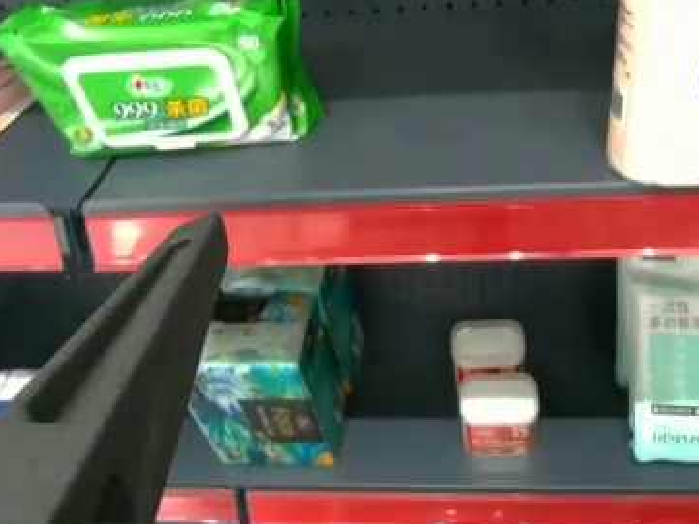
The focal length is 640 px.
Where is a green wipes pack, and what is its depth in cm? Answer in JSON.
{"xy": [165, 72], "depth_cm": 42.9}
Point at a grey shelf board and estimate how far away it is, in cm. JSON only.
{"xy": [401, 453], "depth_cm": 71.5}
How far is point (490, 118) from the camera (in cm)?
48.3
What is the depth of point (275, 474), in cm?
70.1
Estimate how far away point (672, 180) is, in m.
0.400
